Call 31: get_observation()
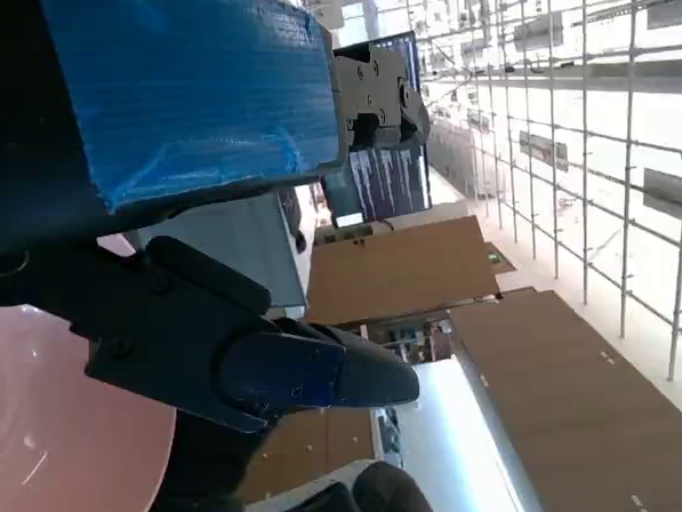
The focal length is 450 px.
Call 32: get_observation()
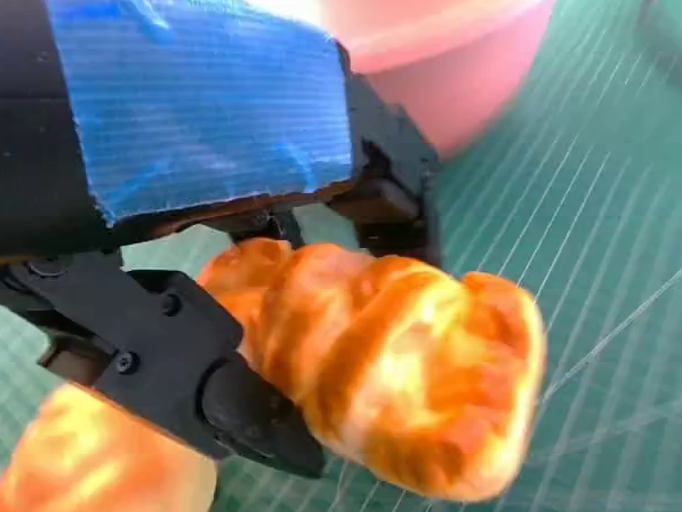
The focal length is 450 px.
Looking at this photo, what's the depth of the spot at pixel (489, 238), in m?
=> 0.226
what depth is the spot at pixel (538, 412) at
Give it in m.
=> 0.163
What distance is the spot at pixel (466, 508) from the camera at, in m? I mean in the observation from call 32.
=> 0.148
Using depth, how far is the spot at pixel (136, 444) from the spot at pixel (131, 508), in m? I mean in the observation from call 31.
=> 0.047
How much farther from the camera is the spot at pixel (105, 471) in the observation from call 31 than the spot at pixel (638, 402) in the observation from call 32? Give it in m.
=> 0.137
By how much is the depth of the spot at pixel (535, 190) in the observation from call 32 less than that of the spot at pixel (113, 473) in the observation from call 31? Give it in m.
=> 0.054
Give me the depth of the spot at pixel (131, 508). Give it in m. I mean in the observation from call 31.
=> 0.278
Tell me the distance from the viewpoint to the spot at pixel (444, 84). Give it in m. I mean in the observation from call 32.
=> 0.189
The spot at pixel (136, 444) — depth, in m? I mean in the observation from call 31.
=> 0.315
